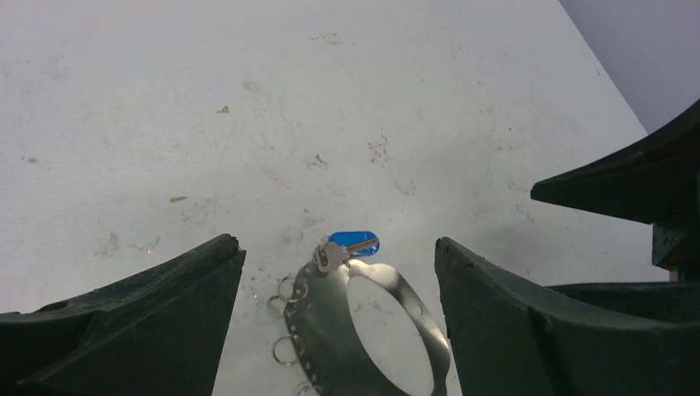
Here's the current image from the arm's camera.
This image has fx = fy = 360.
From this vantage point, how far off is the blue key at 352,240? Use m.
0.314 m
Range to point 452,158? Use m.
0.399 m
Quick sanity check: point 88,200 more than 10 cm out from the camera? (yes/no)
Yes
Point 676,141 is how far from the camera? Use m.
0.197 m
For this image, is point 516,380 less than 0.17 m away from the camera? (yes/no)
Yes
